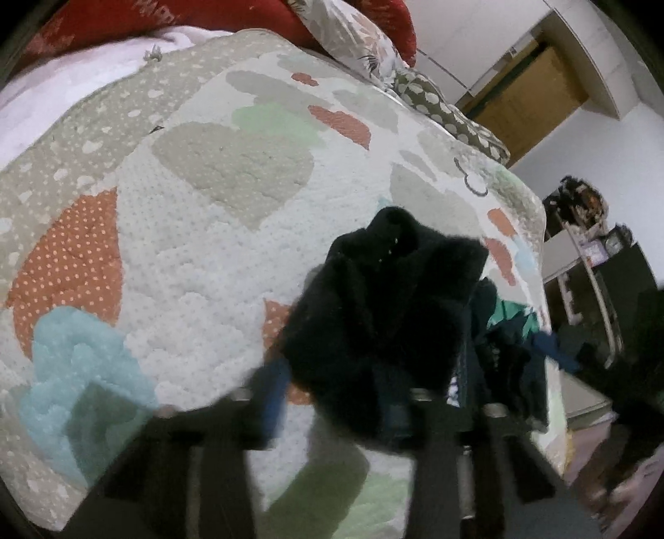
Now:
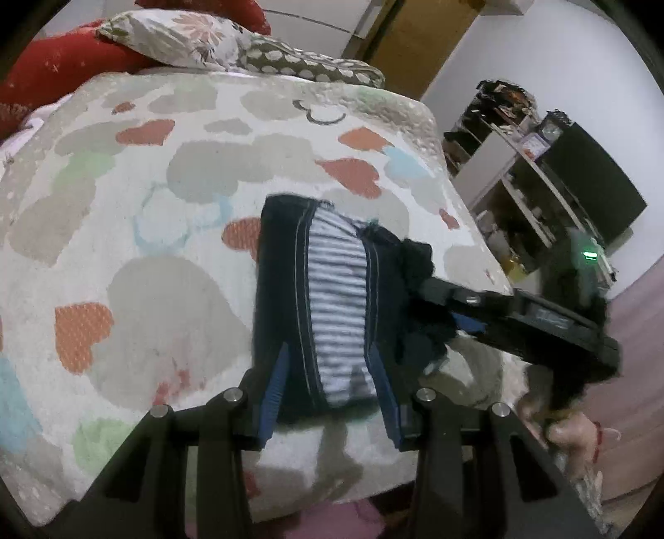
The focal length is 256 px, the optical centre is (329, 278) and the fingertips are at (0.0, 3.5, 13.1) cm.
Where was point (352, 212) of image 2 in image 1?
[504, 294]
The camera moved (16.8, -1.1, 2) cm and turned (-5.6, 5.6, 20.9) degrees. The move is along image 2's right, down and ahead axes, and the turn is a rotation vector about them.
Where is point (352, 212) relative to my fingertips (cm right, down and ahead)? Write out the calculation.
In image 1: (504, 294)
Lens distortion: too large to triangulate
Depth by eye: about 28.2 cm
Right of the camera = (x - centre x) * depth / focal length = (352 - 329) * 28.2 / 256 = 2.5 cm
Down from the camera = (y - centre y) * depth / focal length = (212 - 278) * 28.2 / 256 = -7.3 cm
Offset = (right, down, depth) - fingertips = (2.5, -7.3, 28.2) - (0.0, 3.5, 13.1) = (2.5, -10.8, 15.1) cm
Between the fingers? no
